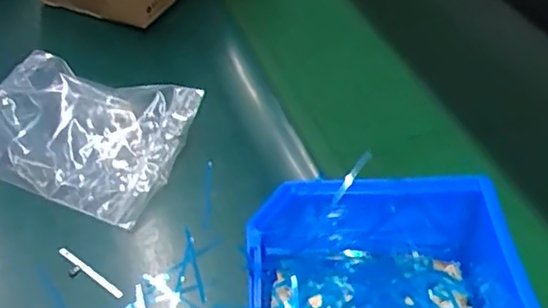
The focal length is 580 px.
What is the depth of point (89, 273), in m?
0.38
